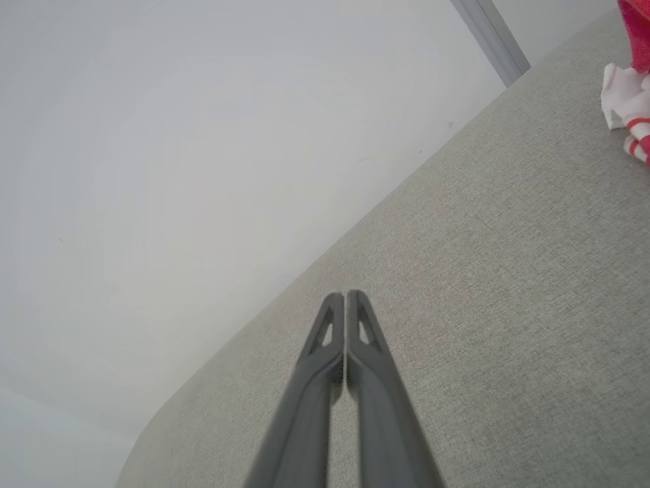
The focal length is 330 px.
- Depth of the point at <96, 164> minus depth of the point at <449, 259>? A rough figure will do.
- 32 centimetres.
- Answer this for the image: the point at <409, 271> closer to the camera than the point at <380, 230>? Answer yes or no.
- Yes.
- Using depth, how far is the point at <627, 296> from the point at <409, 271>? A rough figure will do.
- 15 centimetres.
